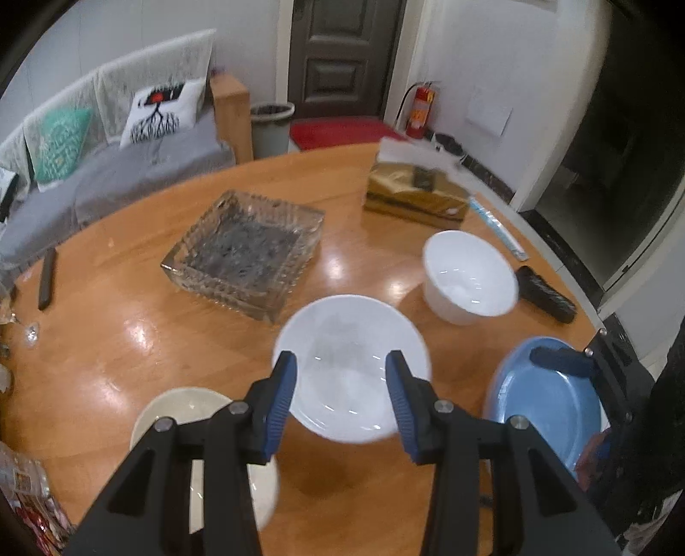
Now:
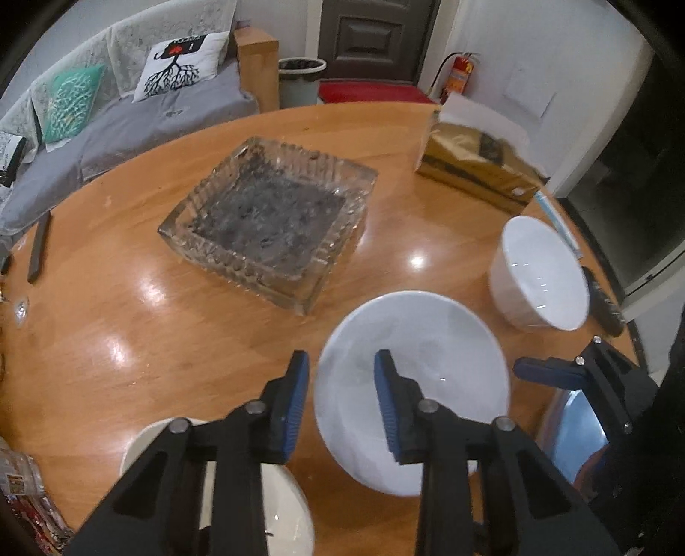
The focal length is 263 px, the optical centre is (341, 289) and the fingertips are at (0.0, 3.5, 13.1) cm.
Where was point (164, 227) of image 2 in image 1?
[165, 263]
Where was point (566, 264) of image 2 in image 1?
[493, 264]
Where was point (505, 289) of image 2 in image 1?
[431, 291]
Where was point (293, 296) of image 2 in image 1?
[262, 307]
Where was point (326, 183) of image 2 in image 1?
[286, 225]
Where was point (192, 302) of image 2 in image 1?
[188, 319]
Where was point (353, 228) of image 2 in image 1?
[308, 257]
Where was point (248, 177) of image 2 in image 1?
[227, 223]
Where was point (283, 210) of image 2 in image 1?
[254, 248]
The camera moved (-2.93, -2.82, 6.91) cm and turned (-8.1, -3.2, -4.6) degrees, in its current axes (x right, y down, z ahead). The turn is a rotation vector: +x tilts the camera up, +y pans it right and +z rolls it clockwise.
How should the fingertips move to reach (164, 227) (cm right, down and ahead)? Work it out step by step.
Match in image 1: (165, 263)
Lens distortion: too large to triangulate
Depth ~ 18.7 cm
Right of the camera ~ -15.5 cm
Down from the camera ~ -5.5 cm
From the fingertips = (right, down, depth) - fingertips = (-15.5, -5.5, 18.7) - (0.0, 3.5, 13.1) = (-15.5, -9.0, 5.6) cm
If I closed now, would that point be between the fingertips? no
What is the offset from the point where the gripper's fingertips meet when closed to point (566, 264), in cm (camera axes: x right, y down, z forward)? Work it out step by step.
Match in image 1: (493, 264)
Lens distortion: too large to triangulate
Depth ~ 20.4 cm
Right of the camera ~ 24.2 cm
Down from the camera ~ -2.7 cm
From the fingertips = (right, down, depth) - fingertips = (24.2, -2.7, 20.4) - (0.0, 3.5, 13.1) = (24.2, -6.2, 7.3) cm
If I closed now, would that point be between the fingertips? no
